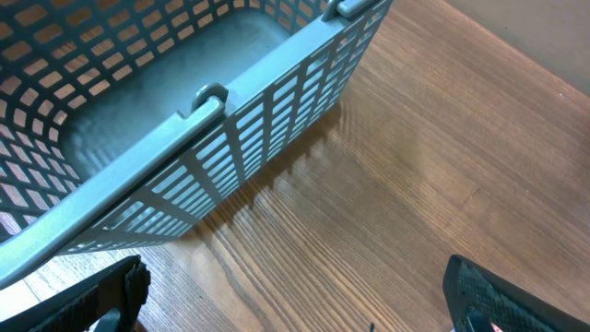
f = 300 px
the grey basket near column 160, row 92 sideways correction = left by 20 centimetres
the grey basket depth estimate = 44 centimetres
